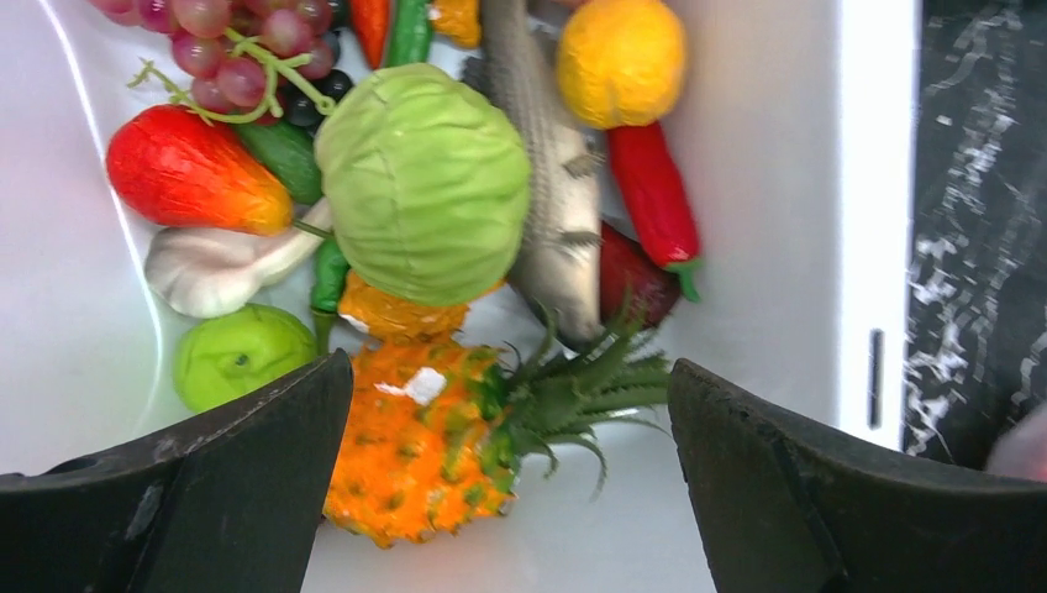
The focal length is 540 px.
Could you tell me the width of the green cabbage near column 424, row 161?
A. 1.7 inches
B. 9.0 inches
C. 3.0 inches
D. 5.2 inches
C
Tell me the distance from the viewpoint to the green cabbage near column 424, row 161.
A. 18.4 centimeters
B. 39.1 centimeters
A
